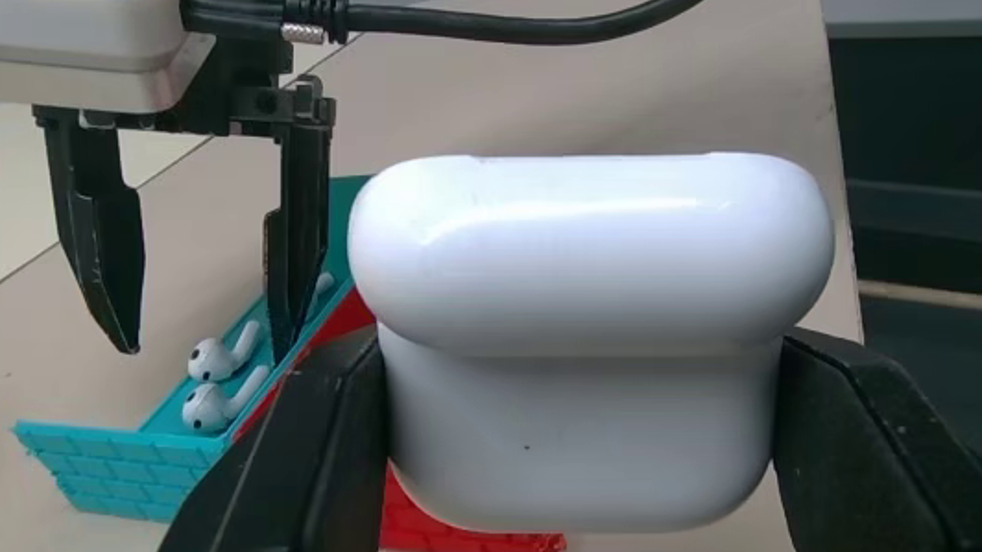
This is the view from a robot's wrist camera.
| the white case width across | 47 millimetres |
